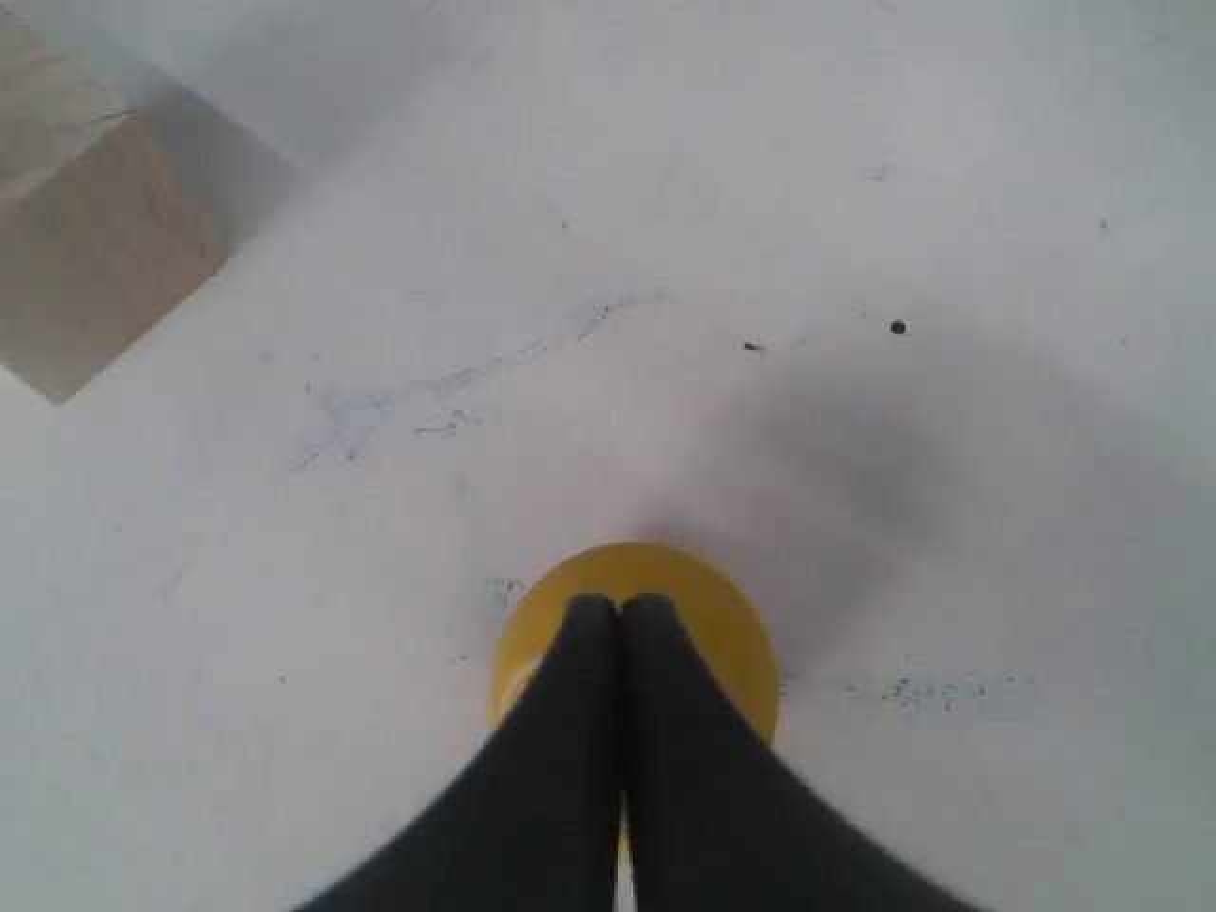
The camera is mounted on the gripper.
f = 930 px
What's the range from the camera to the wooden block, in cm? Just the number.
22.9
